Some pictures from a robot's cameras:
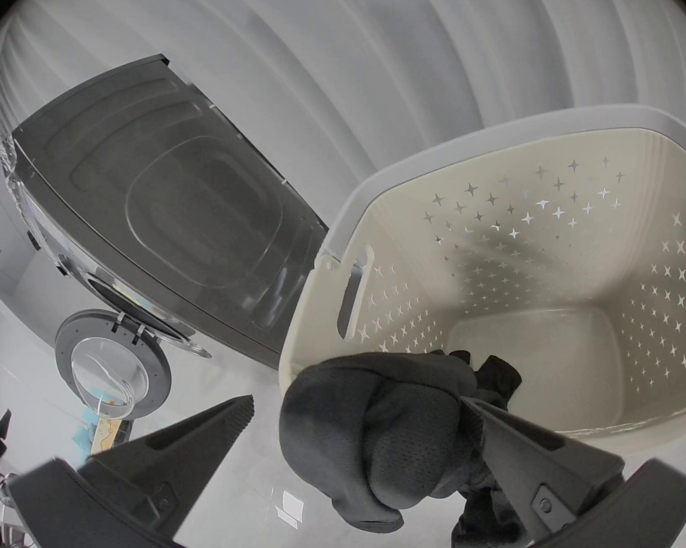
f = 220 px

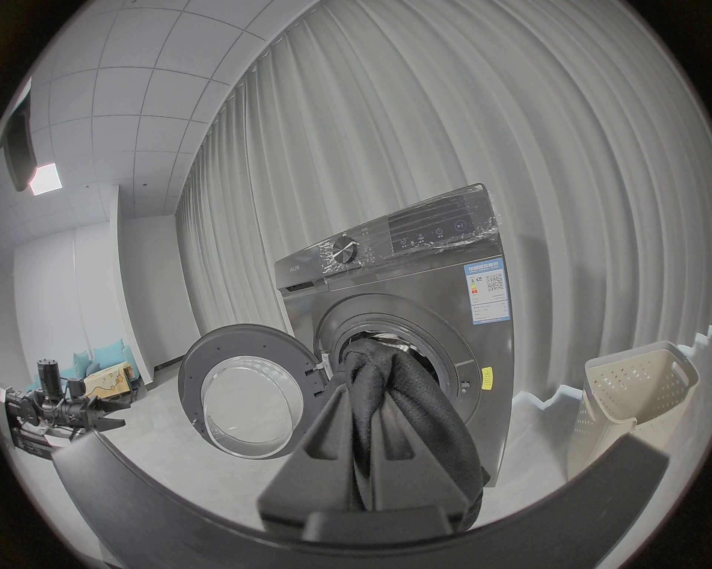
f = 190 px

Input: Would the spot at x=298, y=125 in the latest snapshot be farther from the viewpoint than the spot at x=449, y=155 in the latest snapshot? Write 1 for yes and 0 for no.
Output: 1
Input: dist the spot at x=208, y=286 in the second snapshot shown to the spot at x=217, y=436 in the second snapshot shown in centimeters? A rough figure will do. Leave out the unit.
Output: 241
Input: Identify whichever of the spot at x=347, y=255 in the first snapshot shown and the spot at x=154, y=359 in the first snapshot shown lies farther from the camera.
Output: spot at x=154, y=359 in the first snapshot shown
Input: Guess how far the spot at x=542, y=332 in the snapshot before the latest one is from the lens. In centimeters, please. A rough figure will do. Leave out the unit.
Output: 29
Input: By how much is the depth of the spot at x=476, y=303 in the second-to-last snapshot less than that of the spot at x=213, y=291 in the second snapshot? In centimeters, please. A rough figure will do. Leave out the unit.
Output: 168
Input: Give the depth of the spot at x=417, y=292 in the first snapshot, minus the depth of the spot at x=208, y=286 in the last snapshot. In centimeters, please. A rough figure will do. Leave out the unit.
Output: -182
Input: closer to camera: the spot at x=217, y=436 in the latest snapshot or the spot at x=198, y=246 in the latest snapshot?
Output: spot at x=217, y=436 in the latest snapshot
